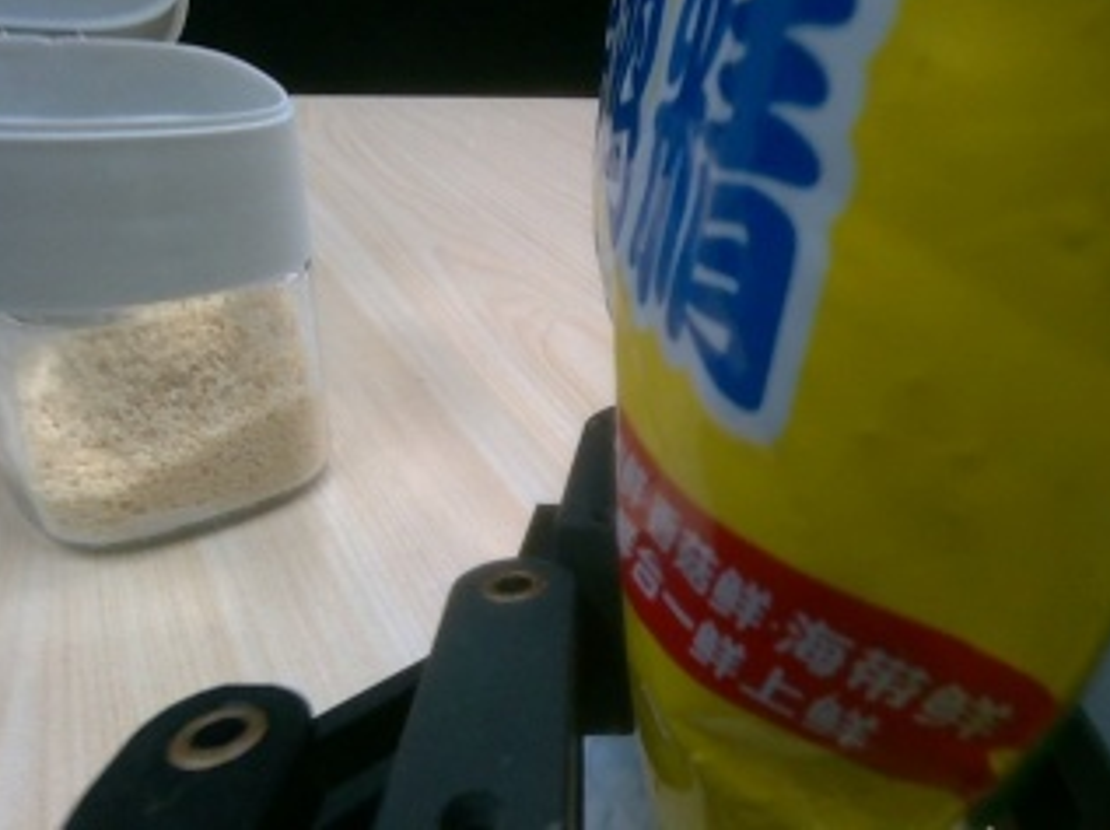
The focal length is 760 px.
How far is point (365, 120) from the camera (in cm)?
51.8
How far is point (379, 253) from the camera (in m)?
0.35
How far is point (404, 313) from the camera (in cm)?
31.3
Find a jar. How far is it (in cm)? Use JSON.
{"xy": [120, 229], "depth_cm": 14.7}
